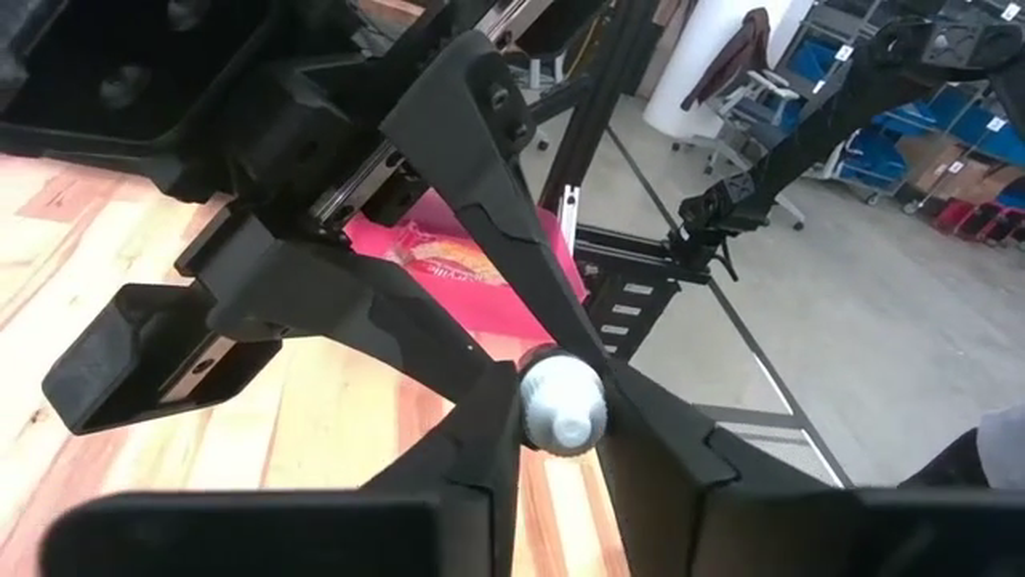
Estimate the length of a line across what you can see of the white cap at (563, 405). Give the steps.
Actual size: about 1.9 cm
Opposite edges: (557, 355), (570, 455)
Apparent size = sqrt((570 - 557)^2 + (455 - 355)^2) = 101 px
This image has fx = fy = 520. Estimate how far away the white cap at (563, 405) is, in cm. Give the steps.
Distance = focal length * actual size / apparent size = 520 * 1.9 / 101 = 9.8 cm
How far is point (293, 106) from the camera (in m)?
0.124
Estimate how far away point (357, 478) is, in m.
0.394
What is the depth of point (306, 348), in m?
0.480
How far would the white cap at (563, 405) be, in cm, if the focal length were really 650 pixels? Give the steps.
Distance = focal length * actual size / apparent size = 650 * 1.9 / 101 = 12.2 cm
